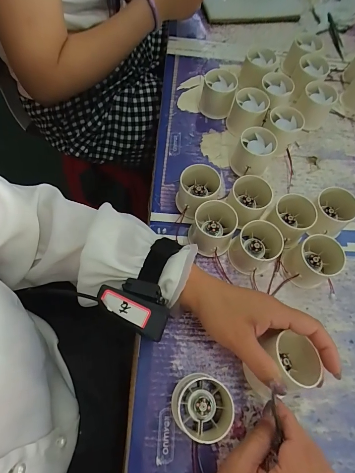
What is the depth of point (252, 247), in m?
0.32
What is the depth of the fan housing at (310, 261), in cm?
34.1
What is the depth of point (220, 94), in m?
0.42
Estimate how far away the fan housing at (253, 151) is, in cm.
40.5
